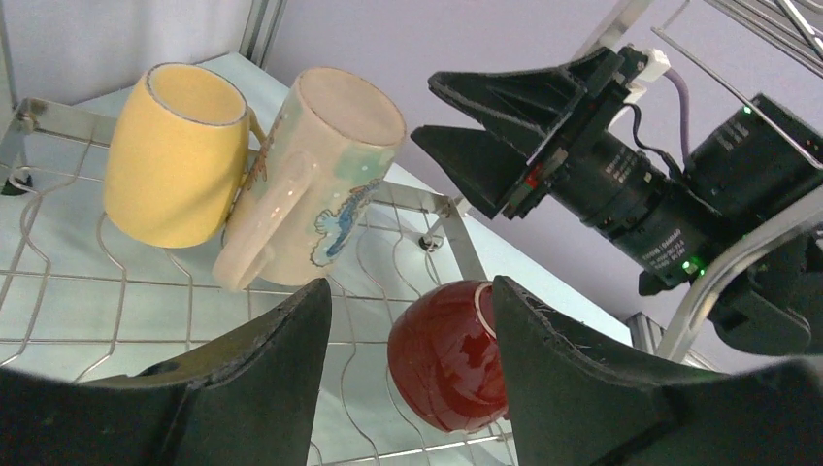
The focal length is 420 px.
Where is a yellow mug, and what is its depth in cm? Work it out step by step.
Position in the image: (179, 87)
Endpoints: (138, 239), (218, 75)
Span in pixels = sqrt((218 - 138)**2 + (239 - 75)**2) = 182 px
True span ~ 10.9 cm
Distance from the camera = focal length * true span / span in pixels = 420 * 10.9 / 182 = 25.2 cm
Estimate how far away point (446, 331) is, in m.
0.28
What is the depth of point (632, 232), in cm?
25.5
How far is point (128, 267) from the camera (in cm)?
31.0
